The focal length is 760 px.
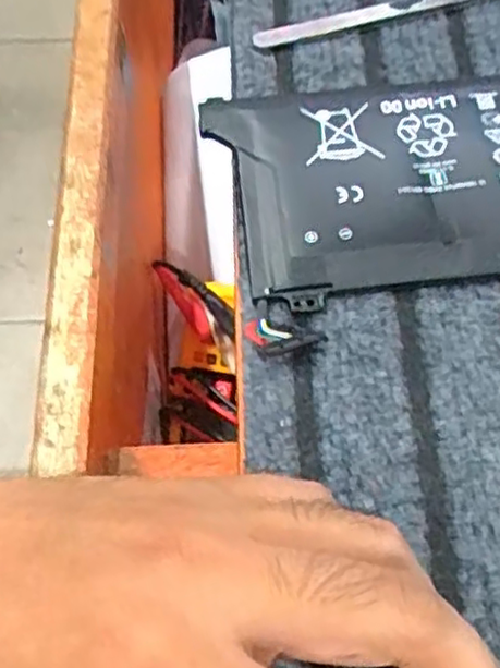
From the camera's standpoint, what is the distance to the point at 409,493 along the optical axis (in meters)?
0.222

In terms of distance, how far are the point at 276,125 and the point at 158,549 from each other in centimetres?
18.2

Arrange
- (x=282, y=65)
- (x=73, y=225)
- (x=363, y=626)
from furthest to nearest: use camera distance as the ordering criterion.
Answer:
(x=282, y=65) > (x=73, y=225) > (x=363, y=626)

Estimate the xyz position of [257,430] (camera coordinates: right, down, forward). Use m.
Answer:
(0.002, 0.030, 0.235)

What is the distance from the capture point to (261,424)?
0.774 feet

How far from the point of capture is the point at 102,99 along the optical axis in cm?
30.9

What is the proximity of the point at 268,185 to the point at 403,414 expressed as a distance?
0.313 ft

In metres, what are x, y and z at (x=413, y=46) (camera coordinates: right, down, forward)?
(0.066, -0.115, 0.317)

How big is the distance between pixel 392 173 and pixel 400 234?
26 millimetres

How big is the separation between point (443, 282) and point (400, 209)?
0.101ft

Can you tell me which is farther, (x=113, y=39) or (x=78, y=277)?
(x=113, y=39)

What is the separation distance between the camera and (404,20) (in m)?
0.324

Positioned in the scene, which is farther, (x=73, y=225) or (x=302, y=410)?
(x=73, y=225)

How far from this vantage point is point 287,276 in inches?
10.08

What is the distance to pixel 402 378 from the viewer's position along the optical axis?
242mm

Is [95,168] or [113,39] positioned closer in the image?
[95,168]

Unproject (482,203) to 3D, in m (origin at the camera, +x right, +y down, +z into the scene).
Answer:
(0.081, -0.045, 0.269)

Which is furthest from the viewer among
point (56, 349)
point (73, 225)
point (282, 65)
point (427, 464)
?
point (282, 65)

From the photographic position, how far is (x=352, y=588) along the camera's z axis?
0.507 ft

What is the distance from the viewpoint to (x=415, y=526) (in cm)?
21.6

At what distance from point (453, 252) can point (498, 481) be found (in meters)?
0.081

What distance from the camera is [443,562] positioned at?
21.1 cm

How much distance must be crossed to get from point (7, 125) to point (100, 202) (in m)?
1.180
